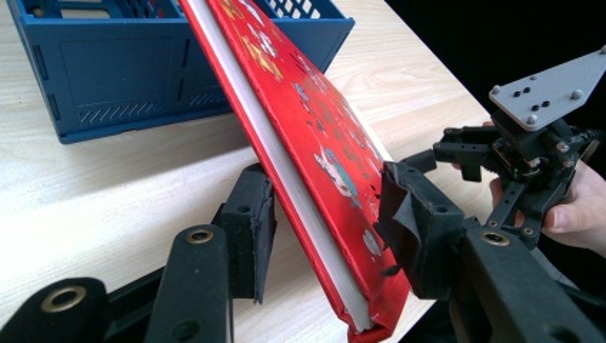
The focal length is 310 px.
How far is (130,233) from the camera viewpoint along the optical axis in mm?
204

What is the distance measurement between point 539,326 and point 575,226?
25.0 centimetres

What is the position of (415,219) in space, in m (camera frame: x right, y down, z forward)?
(0.031, 0.013, 0.083)

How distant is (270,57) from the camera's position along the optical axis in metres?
0.17

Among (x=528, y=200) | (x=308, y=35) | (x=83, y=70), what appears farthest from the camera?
(x=308, y=35)

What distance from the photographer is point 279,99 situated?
12.3 cm

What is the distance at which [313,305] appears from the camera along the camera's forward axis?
0.23 m

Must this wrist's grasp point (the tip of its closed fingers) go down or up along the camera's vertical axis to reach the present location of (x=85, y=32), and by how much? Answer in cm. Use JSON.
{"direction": "up", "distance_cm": 8.2}

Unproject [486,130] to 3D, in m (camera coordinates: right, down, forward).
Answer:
(0.172, -0.037, 0.285)

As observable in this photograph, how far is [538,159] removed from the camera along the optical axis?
0.785 feet

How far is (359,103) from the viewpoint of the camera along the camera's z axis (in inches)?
15.52

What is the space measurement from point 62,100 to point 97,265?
105mm

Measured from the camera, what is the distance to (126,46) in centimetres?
18.7

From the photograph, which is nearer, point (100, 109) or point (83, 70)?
point (83, 70)

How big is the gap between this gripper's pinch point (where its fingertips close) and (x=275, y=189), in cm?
2.7

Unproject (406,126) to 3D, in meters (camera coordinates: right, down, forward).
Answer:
(0.139, -0.058, 0.409)

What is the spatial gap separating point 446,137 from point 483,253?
27.4cm

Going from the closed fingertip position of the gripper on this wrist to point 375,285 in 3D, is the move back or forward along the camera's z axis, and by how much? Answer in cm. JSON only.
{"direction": "back", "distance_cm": 2.5}

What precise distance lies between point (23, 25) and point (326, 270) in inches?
7.30

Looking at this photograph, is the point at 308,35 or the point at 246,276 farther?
the point at 308,35

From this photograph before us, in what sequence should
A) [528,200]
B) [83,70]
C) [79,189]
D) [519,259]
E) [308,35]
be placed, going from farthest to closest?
1. [308,35]
2. [528,200]
3. [79,189]
4. [83,70]
5. [519,259]

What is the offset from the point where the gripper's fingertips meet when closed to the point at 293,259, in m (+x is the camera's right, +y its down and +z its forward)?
(-0.017, 0.063, 0.130)

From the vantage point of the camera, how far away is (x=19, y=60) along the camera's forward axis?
0.24m

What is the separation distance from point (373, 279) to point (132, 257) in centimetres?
17.0

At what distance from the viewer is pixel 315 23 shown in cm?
26.6

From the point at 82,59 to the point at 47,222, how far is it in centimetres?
10.1

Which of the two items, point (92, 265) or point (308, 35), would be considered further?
point (308, 35)
